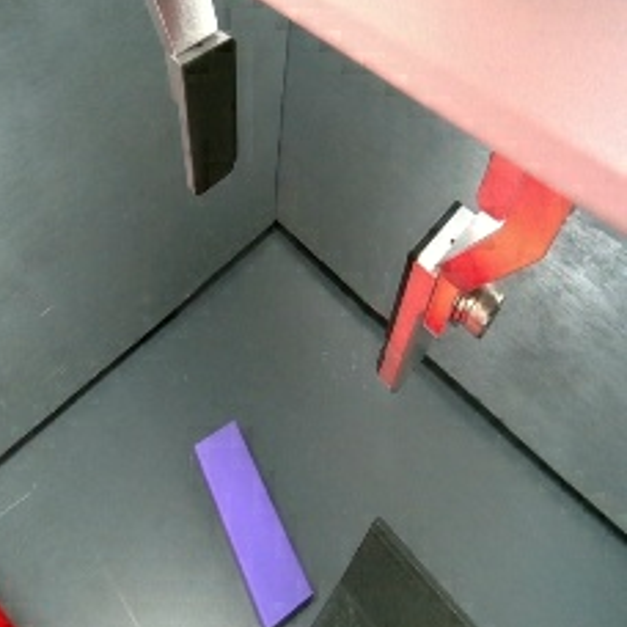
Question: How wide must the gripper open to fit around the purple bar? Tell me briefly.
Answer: To fit around the purple bar, the fingers should spread 3.0 centimetres.

